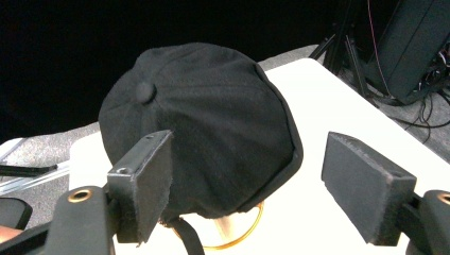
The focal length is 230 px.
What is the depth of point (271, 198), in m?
0.36
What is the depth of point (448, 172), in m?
0.36
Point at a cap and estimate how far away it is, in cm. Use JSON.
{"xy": [212, 118], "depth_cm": 16.7}
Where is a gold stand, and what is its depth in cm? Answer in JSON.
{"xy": [239, 239], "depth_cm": 32.9}
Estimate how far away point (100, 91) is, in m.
1.06
